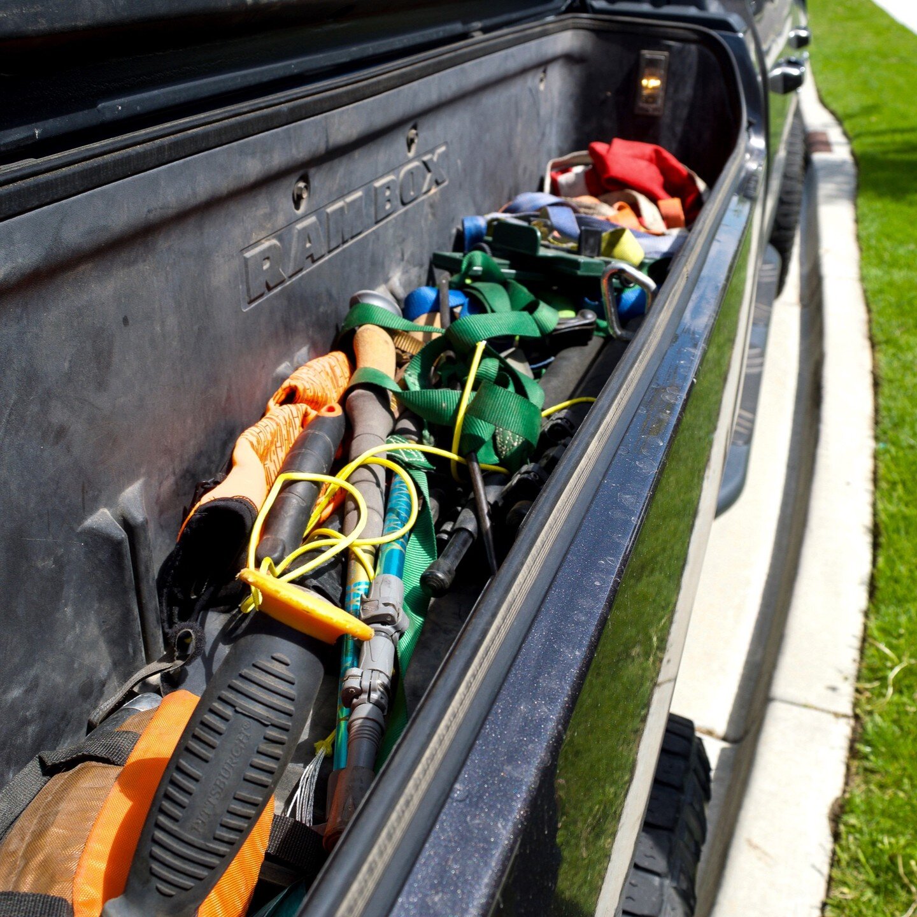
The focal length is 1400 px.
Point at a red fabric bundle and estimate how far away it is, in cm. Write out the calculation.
Pixel: (642, 173)
Endpoints: (589, 154), (700, 193)
Span in pixels = √((700 − 589)² + (193 − 154)²) = 118 px
Real span ≈ 19.0 cm
Depth = focal length × real span ÷ span in pixels = 1400 × 19.0 ÷ 118 = 225.4 cm
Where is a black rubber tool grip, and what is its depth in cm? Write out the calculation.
Pixel: (301, 493)
Endpoints: (258, 566), (335, 404)
Span in pixels = √((335 − 258)² + (566 − 404)²) = 179 px
Real span ≈ 17.8 cm
Depth = focal length × real span ÷ span in pixels = 1400 × 17.8 ÷ 179 = 139.2 cm
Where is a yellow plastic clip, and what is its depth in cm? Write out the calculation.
Pixel: (304, 609)
Endpoints: (239, 577), (370, 639)
Span in pixels = √((370 − 239)² + (639 − 577)²) = 145 px
Real span ≈ 10.6 cm
Depth = focal length × real span ÷ span in pixels = 1400 × 10.6 ÷ 145 = 102.3 cm
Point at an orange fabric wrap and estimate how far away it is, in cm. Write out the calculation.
Pixel: (279, 429)
Endpoints: (179, 537), (342, 354)
Span in pixels = √((342 − 179)² + (537 − 354)²) = 245 px
Real span ≈ 26.1 cm
Depth = focal length × real span ÷ span in pixels = 1400 × 26.1 ÷ 245 = 149.1 cm
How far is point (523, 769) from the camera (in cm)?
94.1
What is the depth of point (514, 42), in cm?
204.9
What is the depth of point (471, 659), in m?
0.98
